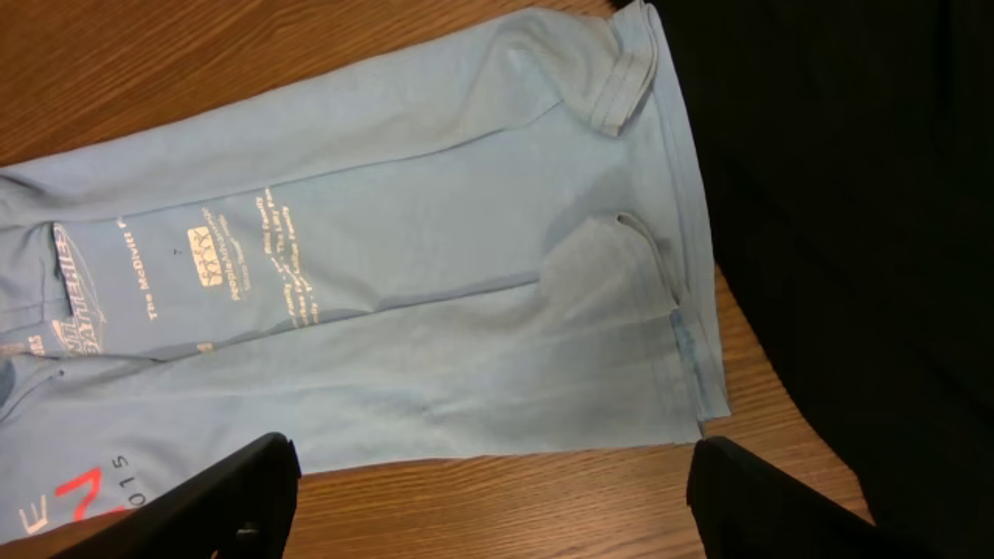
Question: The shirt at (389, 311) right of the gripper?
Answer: no

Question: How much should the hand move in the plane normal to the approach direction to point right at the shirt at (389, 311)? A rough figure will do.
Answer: left: 67 millimetres, then down: 81 millimetres

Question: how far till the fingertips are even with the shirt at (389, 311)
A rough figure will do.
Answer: 210 millimetres

